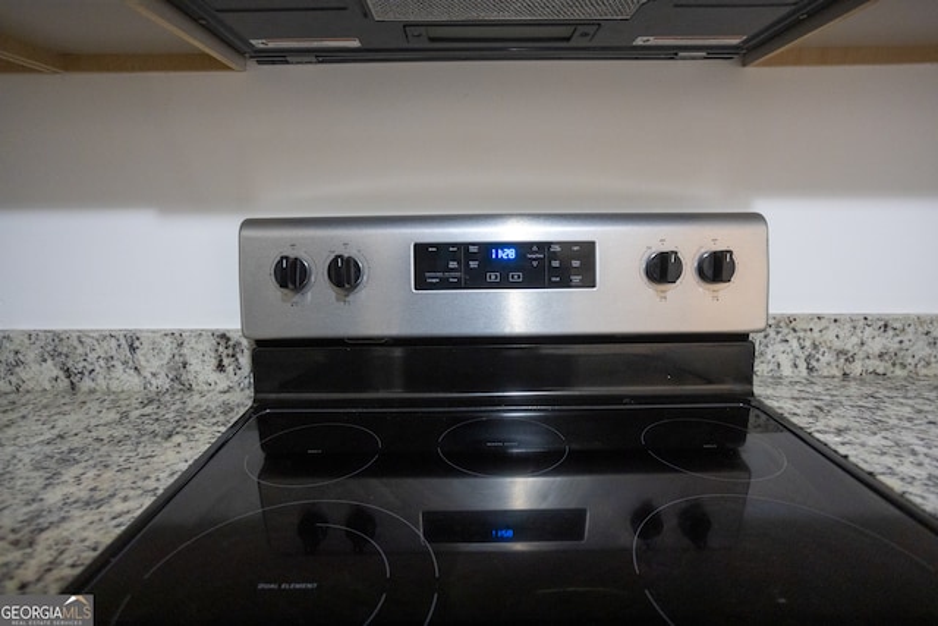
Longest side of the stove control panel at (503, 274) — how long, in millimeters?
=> 713 mm
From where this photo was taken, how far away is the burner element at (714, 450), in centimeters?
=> 78.6 cm
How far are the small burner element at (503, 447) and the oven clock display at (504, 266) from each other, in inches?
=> 9.6 in
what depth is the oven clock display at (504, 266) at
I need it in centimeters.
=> 86.7 cm
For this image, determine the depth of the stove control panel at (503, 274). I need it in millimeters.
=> 868 mm
